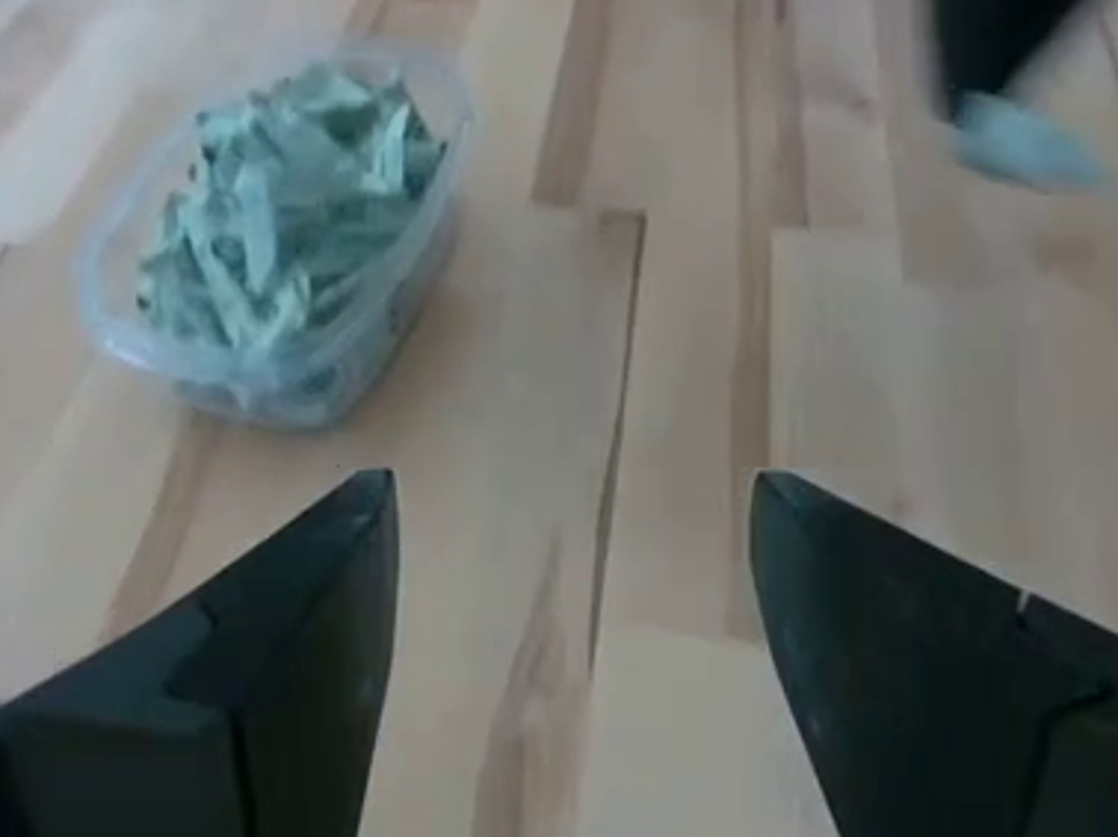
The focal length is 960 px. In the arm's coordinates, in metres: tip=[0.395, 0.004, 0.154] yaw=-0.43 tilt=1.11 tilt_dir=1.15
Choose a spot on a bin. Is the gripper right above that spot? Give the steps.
Bin: at (279, 235)
Going straight down, the gripper lands: below the image
Offset right in the image ~ -0.073 m
Offset up in the image ~ 0.157 m
Image right, in the arm's axes = (cos(yaw), sin(yaw)) = (cos(-0.43), sin(-0.43)) = (0.909, -0.417)
Image up, in the arm's axes = (-sin(yaw), cos(yaw)) = (0.417, 0.909)
Move = offset right * image right + offset up * image up = -0.073 * (0.909, -0.417) + 0.157 * (0.417, 0.909) = (-0.001, 0.173) m
Goal = tip + move = (0.395, 0.004) + (-0.001, 0.173) = (0.394, 0.177) m
Distance to move = sqrt((-0.001)**2 + 0.173**2) = 0.173 m
Lined up (within 0.02 m)? 0.173 >= 0.02, so no
